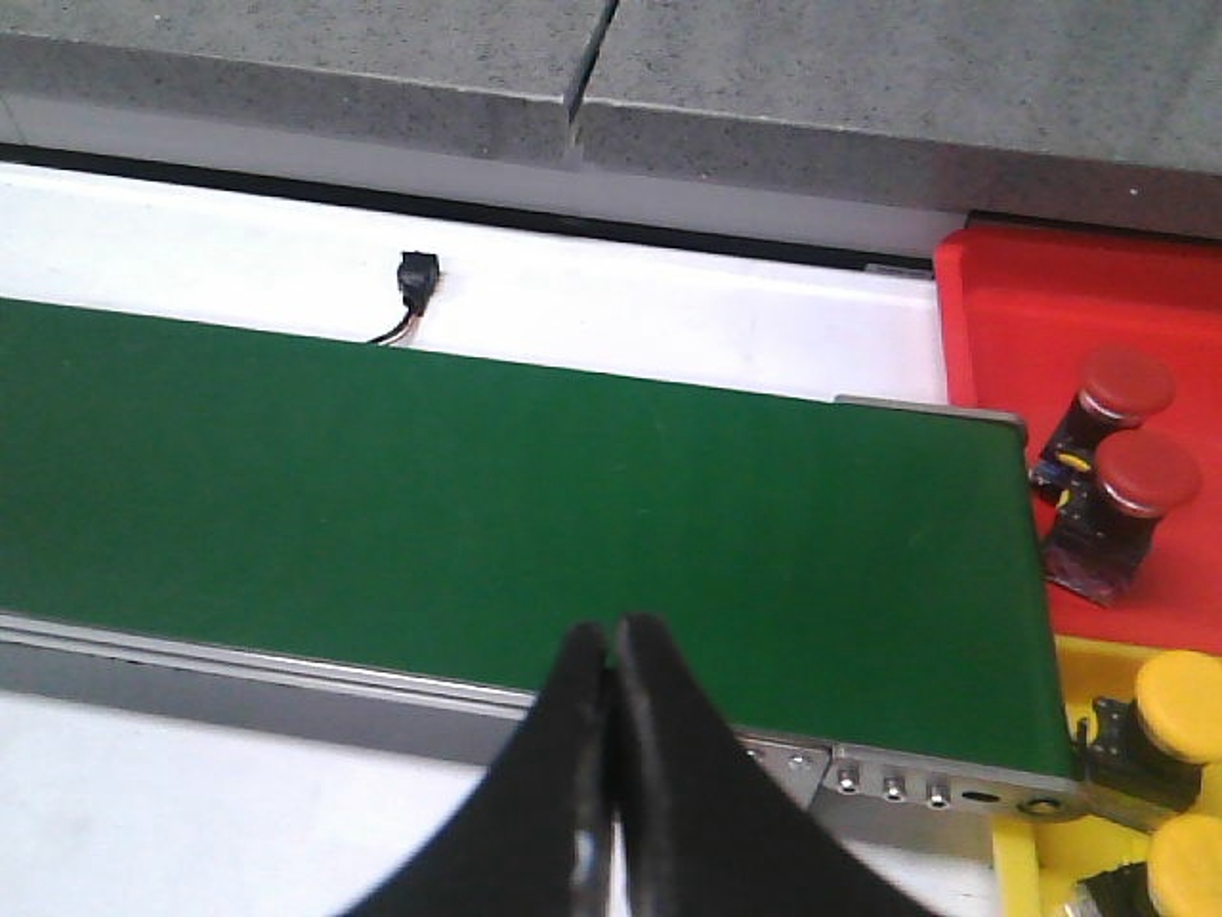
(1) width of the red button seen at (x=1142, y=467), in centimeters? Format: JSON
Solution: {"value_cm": 3.5}
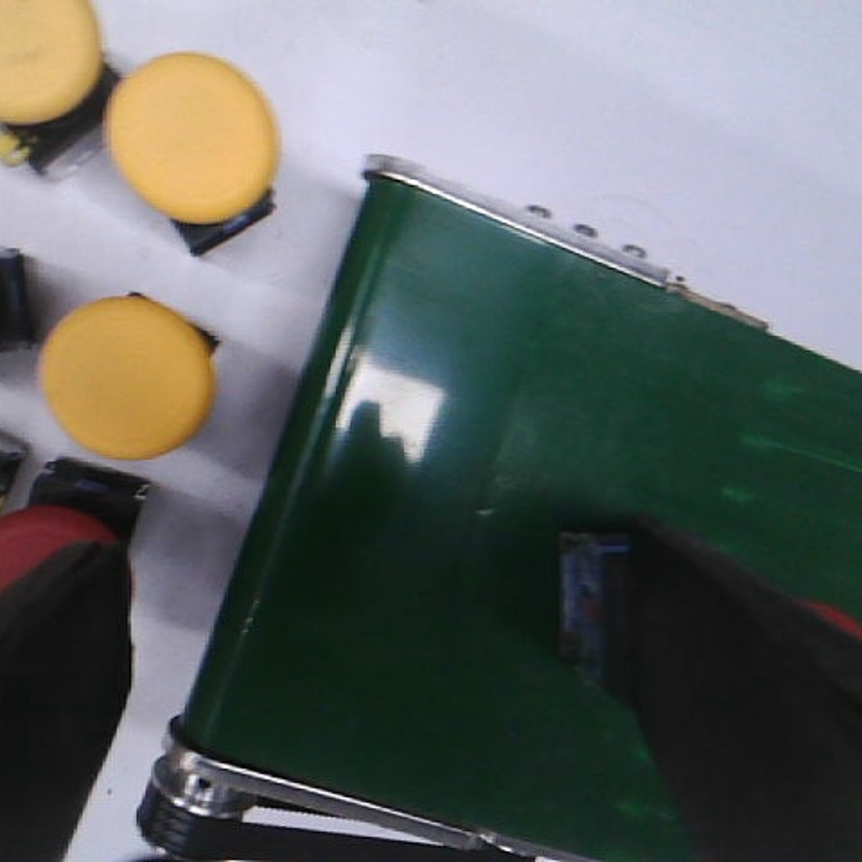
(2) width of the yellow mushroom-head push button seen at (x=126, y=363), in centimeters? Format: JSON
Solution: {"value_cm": 3.8}
